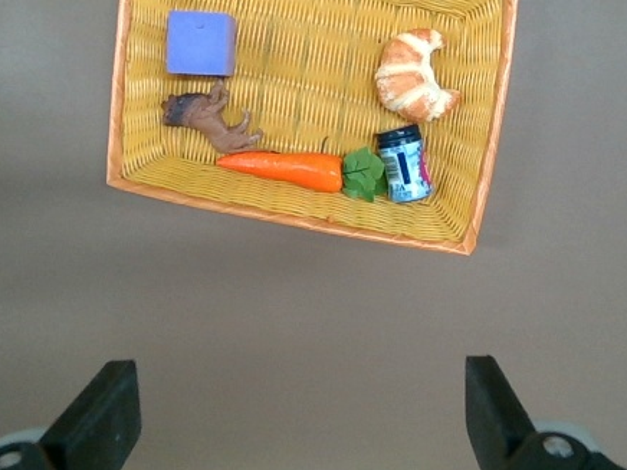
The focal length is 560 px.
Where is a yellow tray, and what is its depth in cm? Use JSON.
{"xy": [309, 226], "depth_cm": 58.7}
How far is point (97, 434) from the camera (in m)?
0.12
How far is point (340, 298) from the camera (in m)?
0.65
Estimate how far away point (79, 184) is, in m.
0.64
